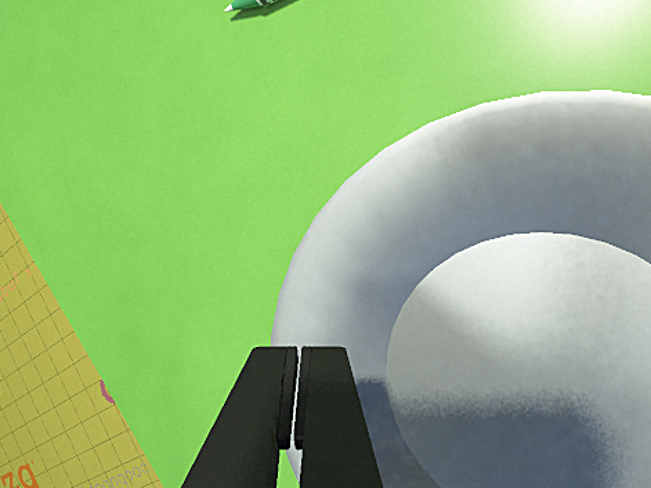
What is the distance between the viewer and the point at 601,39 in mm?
124

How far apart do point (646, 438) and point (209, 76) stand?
6.99 inches

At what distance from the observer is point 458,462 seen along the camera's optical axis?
14.9 cm

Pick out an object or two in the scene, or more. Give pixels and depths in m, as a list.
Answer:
- plate (557, 299): 0.131 m

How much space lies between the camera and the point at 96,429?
0.220m

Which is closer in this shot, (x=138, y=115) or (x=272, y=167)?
(x=272, y=167)

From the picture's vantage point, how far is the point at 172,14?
177 millimetres

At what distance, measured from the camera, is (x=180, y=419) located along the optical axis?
19.9 cm

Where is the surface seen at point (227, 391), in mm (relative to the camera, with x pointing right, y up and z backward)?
(-38, -58, -187)

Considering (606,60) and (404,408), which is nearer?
(606,60)

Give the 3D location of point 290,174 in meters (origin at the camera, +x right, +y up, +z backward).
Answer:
(-0.012, 0.024, -0.165)

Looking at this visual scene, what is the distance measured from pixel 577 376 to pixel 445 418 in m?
0.041

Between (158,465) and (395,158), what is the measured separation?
167 mm

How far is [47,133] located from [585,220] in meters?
0.211

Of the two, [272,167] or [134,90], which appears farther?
[134,90]

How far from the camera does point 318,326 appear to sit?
153 mm

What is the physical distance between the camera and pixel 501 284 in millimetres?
137

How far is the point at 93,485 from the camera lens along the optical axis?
0.740 ft
